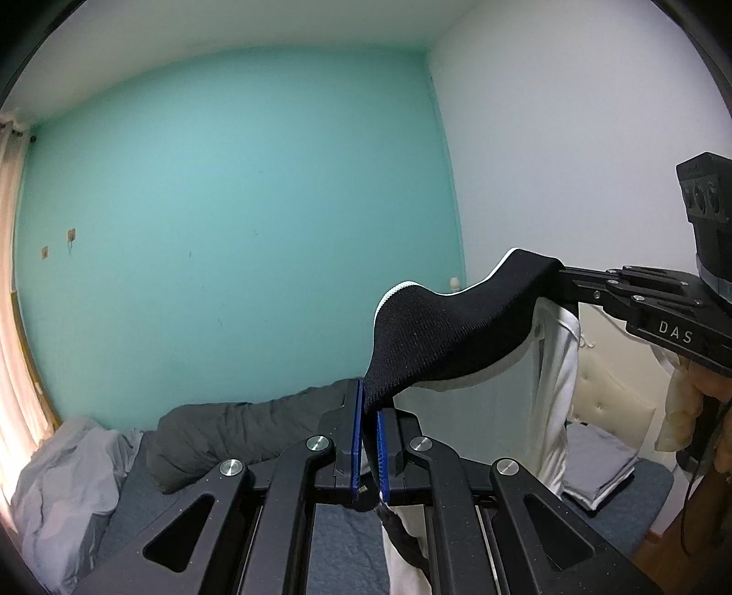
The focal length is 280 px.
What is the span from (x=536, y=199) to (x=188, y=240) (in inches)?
60.27

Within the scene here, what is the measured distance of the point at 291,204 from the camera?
130.5cm

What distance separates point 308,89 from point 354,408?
5.712ft

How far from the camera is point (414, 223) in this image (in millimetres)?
1610

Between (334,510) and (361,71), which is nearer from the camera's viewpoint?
(334,510)

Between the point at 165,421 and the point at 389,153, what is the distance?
1836mm

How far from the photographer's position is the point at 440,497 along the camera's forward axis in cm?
5.6

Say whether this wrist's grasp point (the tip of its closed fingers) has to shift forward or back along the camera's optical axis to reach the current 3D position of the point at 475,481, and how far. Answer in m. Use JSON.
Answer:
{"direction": "back", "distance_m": 0.068}

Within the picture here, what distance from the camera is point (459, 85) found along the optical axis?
1136 millimetres

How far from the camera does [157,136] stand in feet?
2.88

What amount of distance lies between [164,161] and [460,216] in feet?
5.20

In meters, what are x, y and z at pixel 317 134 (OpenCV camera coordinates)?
(-0.267, -0.963, 1.301)

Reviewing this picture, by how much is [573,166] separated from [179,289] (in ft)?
5.62

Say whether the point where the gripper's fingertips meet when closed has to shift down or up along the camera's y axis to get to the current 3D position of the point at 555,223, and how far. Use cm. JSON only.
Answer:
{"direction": "up", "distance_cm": 38.2}

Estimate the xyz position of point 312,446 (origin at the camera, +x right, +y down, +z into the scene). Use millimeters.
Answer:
(-16, 40, 75)

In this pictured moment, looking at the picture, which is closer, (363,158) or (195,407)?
(195,407)

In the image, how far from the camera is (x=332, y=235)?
1.44m

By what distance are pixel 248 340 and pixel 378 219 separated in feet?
3.11

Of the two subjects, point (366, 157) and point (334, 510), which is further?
point (366, 157)

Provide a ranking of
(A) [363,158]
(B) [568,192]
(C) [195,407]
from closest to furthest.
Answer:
(B) [568,192]
(C) [195,407]
(A) [363,158]

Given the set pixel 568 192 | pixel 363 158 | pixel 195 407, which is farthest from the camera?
pixel 363 158

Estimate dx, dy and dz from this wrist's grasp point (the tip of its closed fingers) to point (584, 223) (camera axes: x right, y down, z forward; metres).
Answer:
(0.796, -0.355, 0.632)

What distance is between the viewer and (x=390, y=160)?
148.4 cm

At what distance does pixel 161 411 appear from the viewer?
104.1 cm

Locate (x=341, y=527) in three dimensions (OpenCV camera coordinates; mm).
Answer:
(-79, 704, 720)

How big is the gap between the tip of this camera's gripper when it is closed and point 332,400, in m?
1.18

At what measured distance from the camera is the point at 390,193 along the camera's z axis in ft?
5.00
